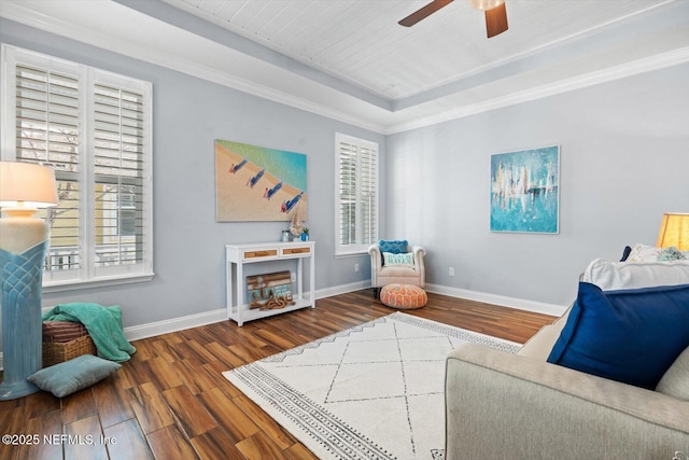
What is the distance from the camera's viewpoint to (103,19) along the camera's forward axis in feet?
8.22

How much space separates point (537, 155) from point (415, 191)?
1.76m

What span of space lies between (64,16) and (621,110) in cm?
508

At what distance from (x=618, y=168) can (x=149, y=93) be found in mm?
4708

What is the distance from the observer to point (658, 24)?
2.64 m

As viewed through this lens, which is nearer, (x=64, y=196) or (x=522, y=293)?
(x=64, y=196)

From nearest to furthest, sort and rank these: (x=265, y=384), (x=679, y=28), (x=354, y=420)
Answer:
1. (x=354, y=420)
2. (x=265, y=384)
3. (x=679, y=28)

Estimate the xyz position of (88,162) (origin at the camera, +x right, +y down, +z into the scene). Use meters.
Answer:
(-2.14, -0.57, 2.70)

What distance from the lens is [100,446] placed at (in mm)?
1589

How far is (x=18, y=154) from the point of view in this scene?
2.41m

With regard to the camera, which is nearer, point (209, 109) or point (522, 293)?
point (209, 109)

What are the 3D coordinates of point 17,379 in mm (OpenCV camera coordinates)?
(-2076, 951, 2047)

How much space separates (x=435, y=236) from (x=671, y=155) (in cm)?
262

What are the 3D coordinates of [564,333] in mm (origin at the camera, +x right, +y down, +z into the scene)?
(697, 327, 1020)

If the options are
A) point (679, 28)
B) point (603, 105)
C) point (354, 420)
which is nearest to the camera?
point (354, 420)

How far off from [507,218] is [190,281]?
12.4 ft

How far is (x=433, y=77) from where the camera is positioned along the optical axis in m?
3.90

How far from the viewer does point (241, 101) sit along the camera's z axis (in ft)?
11.9

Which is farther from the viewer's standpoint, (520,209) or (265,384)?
(520,209)

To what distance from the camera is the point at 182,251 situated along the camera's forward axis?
3.25 m

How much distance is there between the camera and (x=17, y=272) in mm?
2035

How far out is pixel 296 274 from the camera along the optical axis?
4238 millimetres

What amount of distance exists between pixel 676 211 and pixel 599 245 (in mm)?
667
